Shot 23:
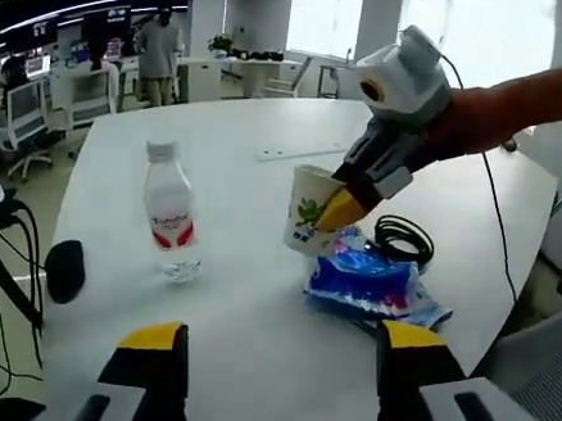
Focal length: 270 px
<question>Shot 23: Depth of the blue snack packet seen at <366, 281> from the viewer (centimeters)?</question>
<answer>30.7 cm.</answer>
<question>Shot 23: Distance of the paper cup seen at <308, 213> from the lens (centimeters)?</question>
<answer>25.5 cm.</answer>
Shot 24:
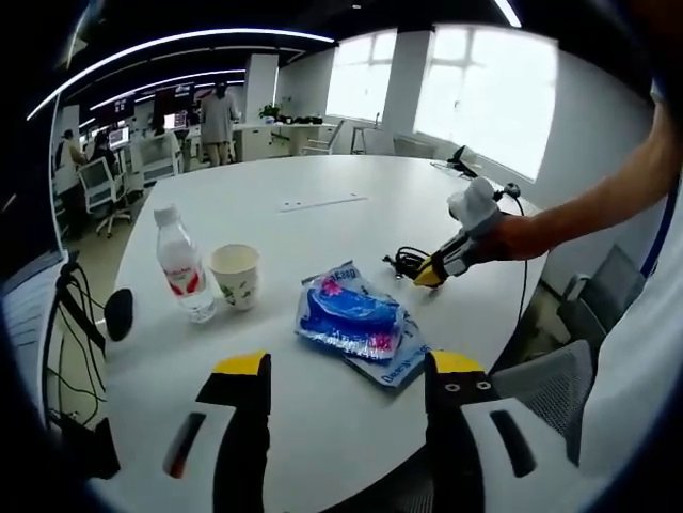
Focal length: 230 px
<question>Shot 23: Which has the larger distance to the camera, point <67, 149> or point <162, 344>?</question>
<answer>Point <67, 149>.</answer>
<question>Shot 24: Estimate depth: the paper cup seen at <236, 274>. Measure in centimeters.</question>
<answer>25.6 cm.</answer>
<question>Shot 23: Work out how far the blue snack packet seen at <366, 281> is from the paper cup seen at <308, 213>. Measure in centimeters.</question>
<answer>12.4 cm.</answer>
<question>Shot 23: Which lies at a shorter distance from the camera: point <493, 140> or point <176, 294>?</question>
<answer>Point <493, 140>.</answer>
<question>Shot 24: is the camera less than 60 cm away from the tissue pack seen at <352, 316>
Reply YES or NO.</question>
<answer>YES.</answer>
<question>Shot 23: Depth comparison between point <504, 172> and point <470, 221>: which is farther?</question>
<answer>Point <504, 172>.</answer>
